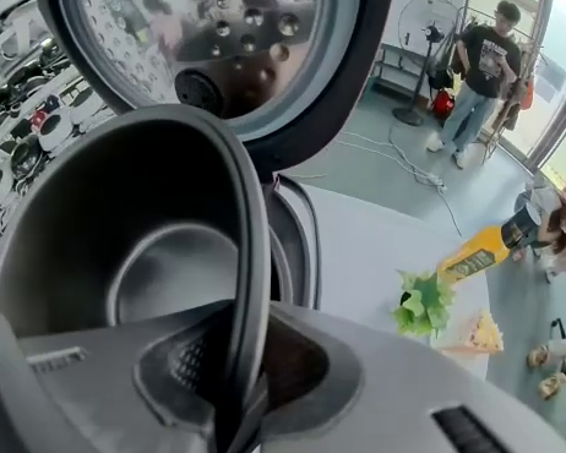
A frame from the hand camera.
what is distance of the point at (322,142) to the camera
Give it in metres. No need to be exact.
~0.12 m.
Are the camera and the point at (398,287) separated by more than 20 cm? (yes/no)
Yes.
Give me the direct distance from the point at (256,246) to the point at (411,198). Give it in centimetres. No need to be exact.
~160 cm.
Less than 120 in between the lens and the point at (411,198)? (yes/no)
Yes.
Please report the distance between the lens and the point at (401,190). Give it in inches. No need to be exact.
~53 in.
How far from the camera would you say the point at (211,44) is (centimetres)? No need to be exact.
~9 cm.
